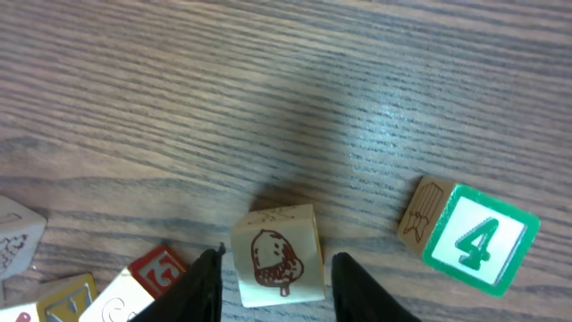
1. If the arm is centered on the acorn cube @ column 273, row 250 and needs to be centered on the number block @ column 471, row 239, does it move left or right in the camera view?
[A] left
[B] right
[B]
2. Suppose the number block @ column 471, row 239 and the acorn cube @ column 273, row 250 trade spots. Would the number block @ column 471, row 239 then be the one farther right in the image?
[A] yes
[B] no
[B]
